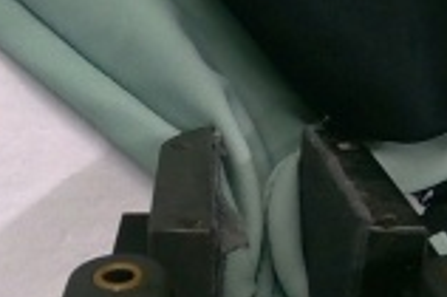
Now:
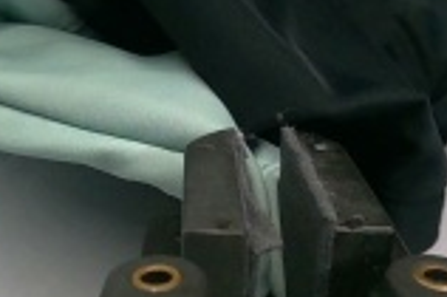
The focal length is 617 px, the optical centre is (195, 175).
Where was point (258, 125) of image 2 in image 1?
moved
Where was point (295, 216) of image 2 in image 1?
on the gripper
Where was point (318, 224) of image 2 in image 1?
on the gripper
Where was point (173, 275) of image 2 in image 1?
on the gripper
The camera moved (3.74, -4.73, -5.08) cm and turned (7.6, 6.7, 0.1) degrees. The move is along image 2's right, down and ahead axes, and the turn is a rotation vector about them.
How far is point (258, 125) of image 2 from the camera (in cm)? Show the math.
Same point in image 1: it moved, so can't triangulate
Depth ≈ 10.3 cm
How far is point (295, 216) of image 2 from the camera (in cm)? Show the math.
Same point in image 1: it moves with the camera, so can't triangulate
Depth ≈ 8.8 cm
